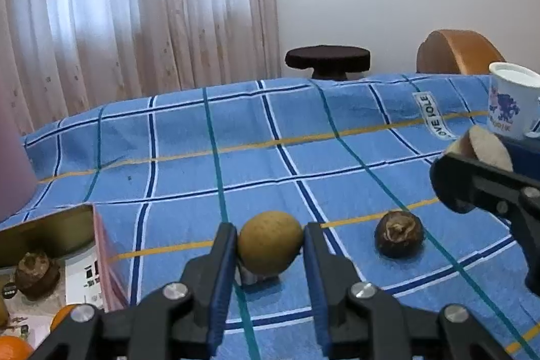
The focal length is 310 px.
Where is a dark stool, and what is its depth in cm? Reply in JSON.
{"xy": [330, 62], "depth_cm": 195.8}
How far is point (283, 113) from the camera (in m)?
0.398
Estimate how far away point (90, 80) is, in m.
1.050
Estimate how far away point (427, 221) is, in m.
0.236
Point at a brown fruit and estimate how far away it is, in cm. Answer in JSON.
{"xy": [271, 238], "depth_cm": 10.9}
